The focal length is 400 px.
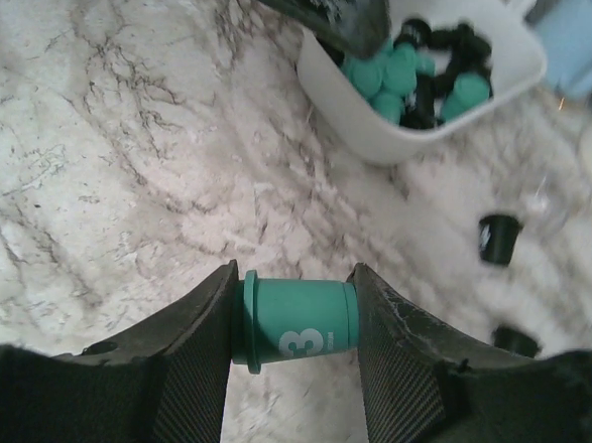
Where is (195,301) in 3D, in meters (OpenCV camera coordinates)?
(-0.027, 0.021, 0.105)

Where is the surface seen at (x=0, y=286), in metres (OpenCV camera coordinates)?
(-0.186, 0.041, 0.249)

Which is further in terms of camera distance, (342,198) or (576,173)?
(576,173)

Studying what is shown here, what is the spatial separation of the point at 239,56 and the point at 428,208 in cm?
22.6

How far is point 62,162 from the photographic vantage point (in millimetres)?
291

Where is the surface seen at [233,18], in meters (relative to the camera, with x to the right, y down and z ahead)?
(-0.062, -0.201, 0.394)

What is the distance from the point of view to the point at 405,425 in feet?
0.248

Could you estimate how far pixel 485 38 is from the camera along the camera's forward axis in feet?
1.368

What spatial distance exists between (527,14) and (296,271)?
442 mm

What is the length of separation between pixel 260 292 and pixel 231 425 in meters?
0.160

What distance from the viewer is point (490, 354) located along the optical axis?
6.8 centimetres

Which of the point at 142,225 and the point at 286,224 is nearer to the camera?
the point at 142,225

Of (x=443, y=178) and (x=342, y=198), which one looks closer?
(x=342, y=198)

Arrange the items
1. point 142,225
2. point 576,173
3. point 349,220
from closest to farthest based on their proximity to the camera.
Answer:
point 142,225 → point 349,220 → point 576,173

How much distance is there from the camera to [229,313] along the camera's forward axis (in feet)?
0.406

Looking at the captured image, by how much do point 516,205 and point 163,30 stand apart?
37.9cm

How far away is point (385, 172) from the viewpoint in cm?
36.5

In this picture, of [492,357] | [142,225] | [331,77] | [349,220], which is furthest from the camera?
[349,220]

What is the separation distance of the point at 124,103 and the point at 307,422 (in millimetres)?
281

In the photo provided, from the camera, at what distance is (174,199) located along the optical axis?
0.302 meters

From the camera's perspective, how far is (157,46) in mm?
356

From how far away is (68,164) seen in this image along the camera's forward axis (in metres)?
0.292

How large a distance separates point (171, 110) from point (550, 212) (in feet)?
1.250
